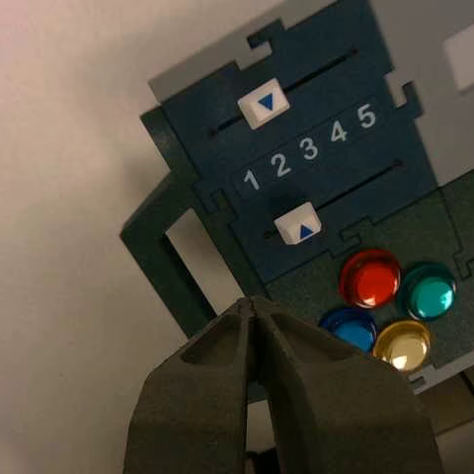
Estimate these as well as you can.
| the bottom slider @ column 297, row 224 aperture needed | 1.9cm |
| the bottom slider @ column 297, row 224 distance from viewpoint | 19.3cm |
